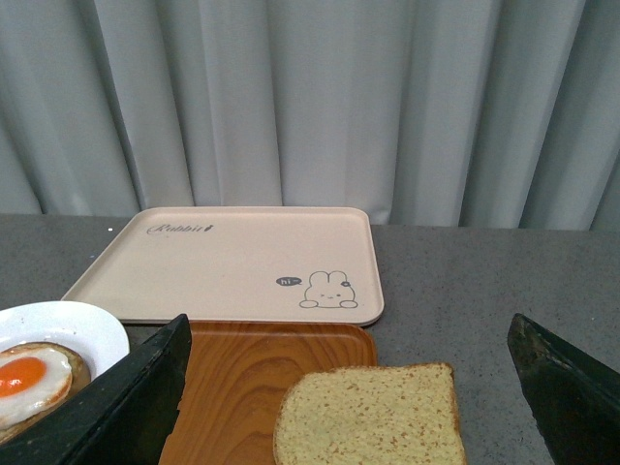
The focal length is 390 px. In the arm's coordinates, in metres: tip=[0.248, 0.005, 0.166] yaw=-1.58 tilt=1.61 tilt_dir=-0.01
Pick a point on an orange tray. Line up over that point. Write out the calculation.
Orange tray: at (244, 365)
Spot straight below the gripper: below the picture
Error right in the picture: about -0.081 m
Error up in the picture: about 0.197 m
Picture right, in the arm's axes = (cos(yaw), sin(yaw)) = (cos(-1.58), sin(-1.58)) = (-0.009, -1.000)
Picture up, in the arm's axes = (-sin(yaw), cos(yaw)) = (1.000, -0.009)
Move = error right * picture right + error up * picture up = -0.081 * (-0.009, -1.000) + 0.197 * (1.000, -0.009) = (0.198, 0.079) m
Goal = tip + move = (0.248, 0.005) + (0.198, 0.079) = (0.446, 0.084) m
Length of the move = sqrt(0.198^2 + 0.079^2) = 0.213 m
Lined up already (within 0.02 m)? 0.213 >= 0.02, so no
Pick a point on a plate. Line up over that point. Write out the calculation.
Plate: at (84, 328)
Spot straight below the gripper: below the picture
Error right in the picture: about -0.248 m
Error up in the picture: about 0.225 m
Picture right, in the arm's axes = (cos(yaw), sin(yaw)) = (cos(-1.58), sin(-1.58)) = (-0.009, -1.000)
Picture up, in the arm's axes = (-sin(yaw), cos(yaw)) = (1.000, -0.009)
Move = error right * picture right + error up * picture up = -0.248 * (-0.009, -1.000) + 0.225 * (1.000, -0.009) = (0.227, 0.246) m
Goal = tip + move = (0.248, 0.005) + (0.227, 0.246) = (0.475, 0.251) m
Length of the move = sqrt(0.227^2 + 0.246^2) = 0.335 m
Lined up already (within 0.02 m)? 0.335 >= 0.02, so no
